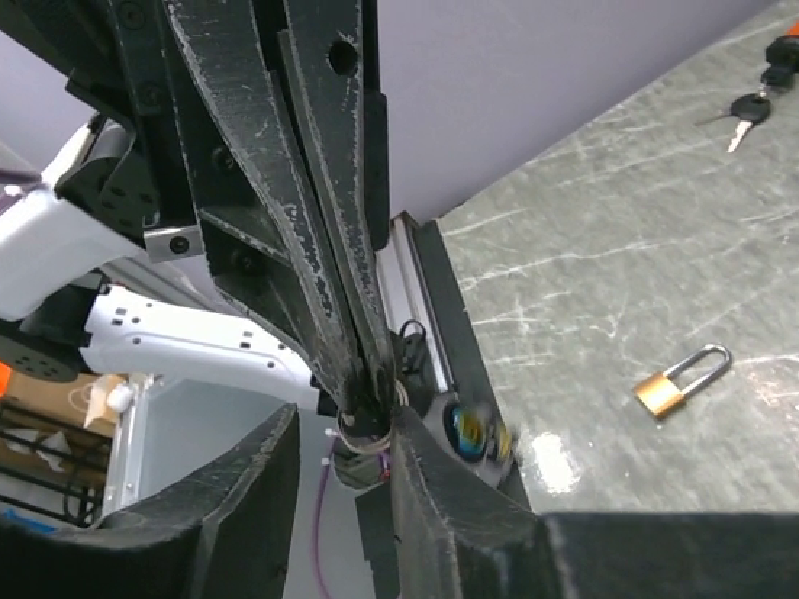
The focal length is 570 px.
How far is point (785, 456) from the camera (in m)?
0.38
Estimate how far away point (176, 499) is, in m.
0.08
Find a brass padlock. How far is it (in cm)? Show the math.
Pixel: (660, 395)
Opposite edges: (644, 404), (728, 351)
Size in the image = sqrt((728 - 644)^2 + (404 - 351)^2) = 99 px
True size ≈ 7.4 cm
Depth = focal length * true size / size in the image = 570 * 7.4 / 99 = 42.6 cm
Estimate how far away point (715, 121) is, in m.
0.53
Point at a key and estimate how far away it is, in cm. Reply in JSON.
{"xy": [753, 108], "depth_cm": 50.8}
